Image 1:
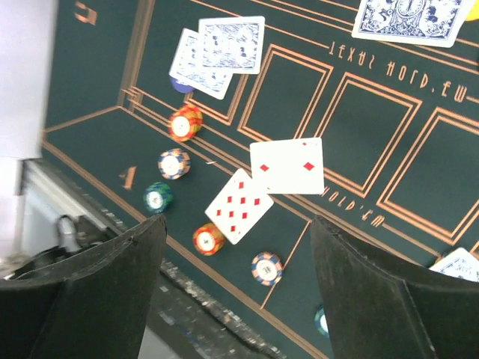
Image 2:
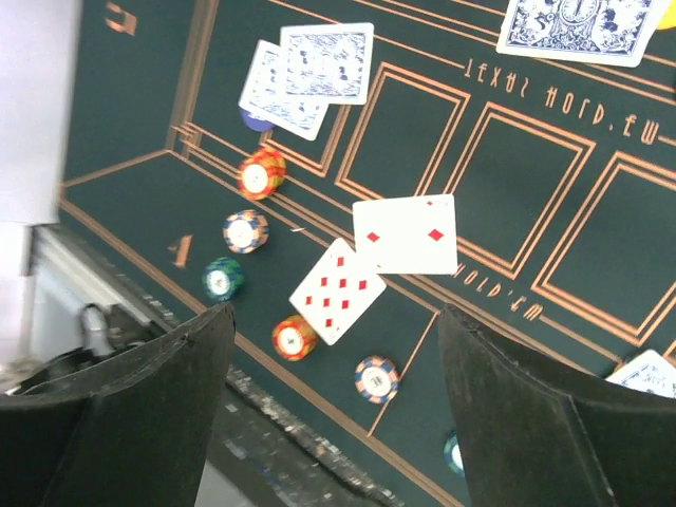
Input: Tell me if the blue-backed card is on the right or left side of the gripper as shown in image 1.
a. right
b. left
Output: a. right
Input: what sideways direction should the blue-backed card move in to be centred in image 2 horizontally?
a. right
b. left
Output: b. left
